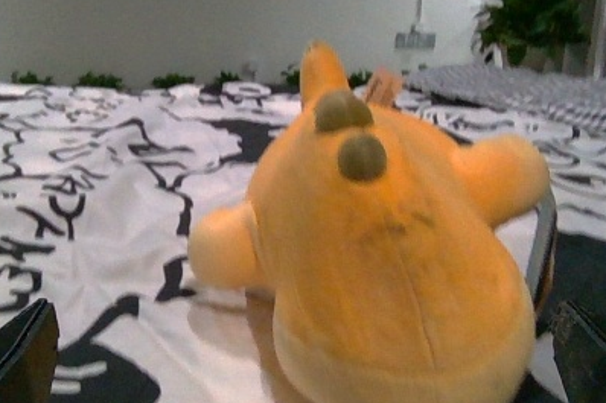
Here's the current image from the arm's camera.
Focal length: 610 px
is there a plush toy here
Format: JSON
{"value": true}
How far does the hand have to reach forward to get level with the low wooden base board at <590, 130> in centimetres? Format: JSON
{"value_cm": null}
